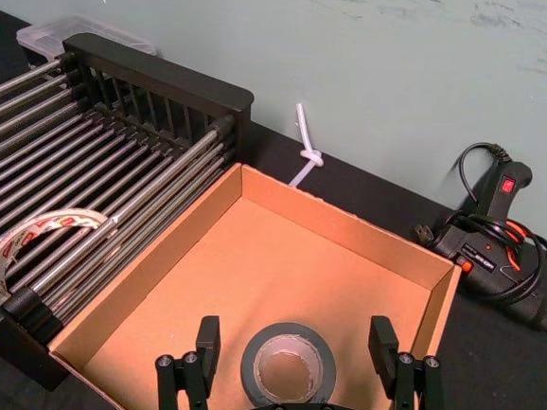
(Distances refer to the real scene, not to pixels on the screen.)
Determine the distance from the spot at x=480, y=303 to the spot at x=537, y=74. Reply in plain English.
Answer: About 7.0 inches, straight-line.
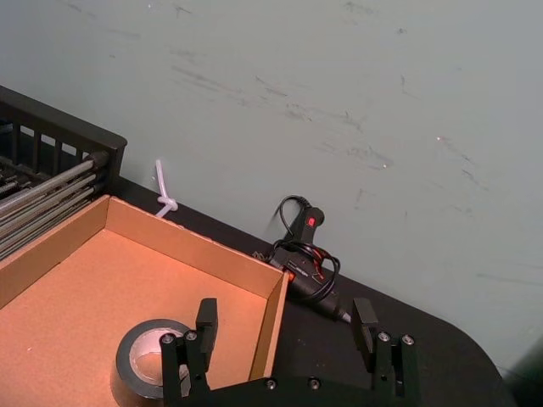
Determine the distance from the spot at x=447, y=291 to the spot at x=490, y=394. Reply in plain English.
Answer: About 4.9 inches, straight-line.
